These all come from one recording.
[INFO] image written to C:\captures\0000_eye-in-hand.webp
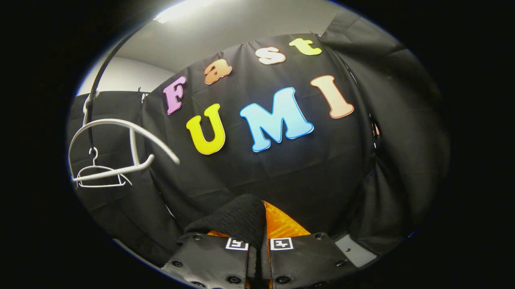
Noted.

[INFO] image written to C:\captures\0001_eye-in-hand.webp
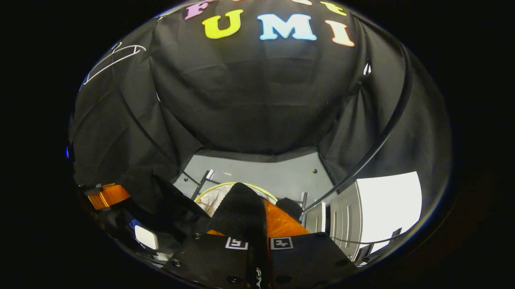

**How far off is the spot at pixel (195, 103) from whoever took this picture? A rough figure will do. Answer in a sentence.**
The z-distance from the camera to the spot at pixel (195, 103) is 815 millimeters.

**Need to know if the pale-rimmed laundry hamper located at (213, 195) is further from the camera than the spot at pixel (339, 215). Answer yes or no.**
Yes.

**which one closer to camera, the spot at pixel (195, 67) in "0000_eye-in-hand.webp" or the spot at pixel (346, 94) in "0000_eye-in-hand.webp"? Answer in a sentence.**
Of the spot at pixel (195, 67) in "0000_eye-in-hand.webp" and the spot at pixel (346, 94) in "0000_eye-in-hand.webp", the one in front from the camera's view is the spot at pixel (346, 94) in "0000_eye-in-hand.webp".

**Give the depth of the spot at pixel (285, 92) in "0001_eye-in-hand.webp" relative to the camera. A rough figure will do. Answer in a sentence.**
In camera coordinates, the spot at pixel (285, 92) in "0001_eye-in-hand.webp" has a depth of 746 millimeters.

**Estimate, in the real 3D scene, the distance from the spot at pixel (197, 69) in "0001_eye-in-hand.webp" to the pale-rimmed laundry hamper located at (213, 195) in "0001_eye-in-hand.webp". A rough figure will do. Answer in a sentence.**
The spot at pixel (197, 69) in "0001_eye-in-hand.webp" and the pale-rimmed laundry hamper located at (213, 195) in "0001_eye-in-hand.webp" sit about 863 millimeters from each other.

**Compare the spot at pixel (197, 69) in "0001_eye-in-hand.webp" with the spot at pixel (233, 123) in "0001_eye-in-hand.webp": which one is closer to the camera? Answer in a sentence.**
Comparing how far the spot at pixel (197, 69) in "0001_eye-in-hand.webp" and the spot at pixel (233, 123) in "0001_eye-in-hand.webp" are from the camera, the nearer is the spot at pixel (197, 69) in "0001_eye-in-hand.webp".

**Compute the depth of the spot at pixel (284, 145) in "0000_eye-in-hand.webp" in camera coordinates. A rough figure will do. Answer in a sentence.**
The spot at pixel (284, 145) in "0000_eye-in-hand.webp" sits 644 millimeters from the camera.

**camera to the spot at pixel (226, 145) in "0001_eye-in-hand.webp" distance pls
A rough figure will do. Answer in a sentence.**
The z-distance from the camera to the spot at pixel (226, 145) in "0001_eye-in-hand.webp" is 1114 millimeters.

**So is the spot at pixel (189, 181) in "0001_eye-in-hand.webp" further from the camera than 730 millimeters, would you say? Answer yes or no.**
Yes.

